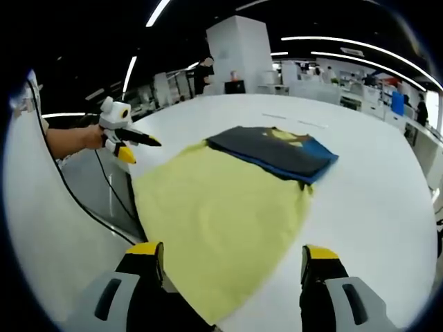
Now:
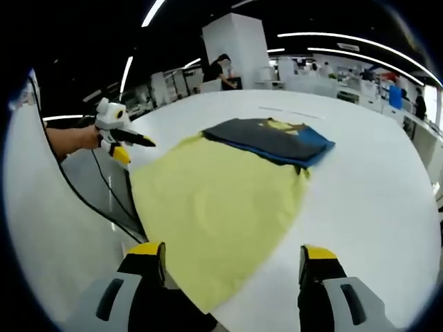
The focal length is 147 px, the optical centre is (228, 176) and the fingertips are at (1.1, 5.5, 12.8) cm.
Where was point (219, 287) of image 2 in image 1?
[222, 299]
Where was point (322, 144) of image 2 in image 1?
[326, 158]
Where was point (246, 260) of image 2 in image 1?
[249, 274]
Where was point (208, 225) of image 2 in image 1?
[211, 237]
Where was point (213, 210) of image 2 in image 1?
[217, 224]
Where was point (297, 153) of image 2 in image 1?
[301, 167]
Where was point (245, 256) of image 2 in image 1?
[249, 271]
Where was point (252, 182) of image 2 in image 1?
[256, 197]
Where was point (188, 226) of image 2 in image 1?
[192, 238]
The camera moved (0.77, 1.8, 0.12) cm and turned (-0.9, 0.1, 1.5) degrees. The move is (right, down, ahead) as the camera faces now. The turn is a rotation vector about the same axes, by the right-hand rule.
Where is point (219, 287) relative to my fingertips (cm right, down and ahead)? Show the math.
Match in image 1: (222, 299)
Lens distortion: too large to triangulate
Depth ≈ 11.5 cm
Right of the camera ≈ -0.9 cm
Down from the camera ≈ 11.0 cm
From the fingertips = (right, down, depth) − fingertips = (-0.9, 11.0, 11.5) − (1.1, 5.5, 12.8) = (-2.0, 5.5, -1.3) cm
Would closing now pinch that exact spot? no
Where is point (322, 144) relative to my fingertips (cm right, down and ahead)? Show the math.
Match in image 1: (326, 158)
Lens distortion: too large to triangulate
Depth ≈ 25.9 cm
Right of the camera ≈ 19.8 cm
Down from the camera ≈ -6.6 cm
From the fingertips = (right, down, depth) − fingertips = (19.8, -6.6, 25.9) − (1.1, 5.5, 12.8) = (18.7, -12.1, 13.1) cm
Would closing now pinch that exact spot? no
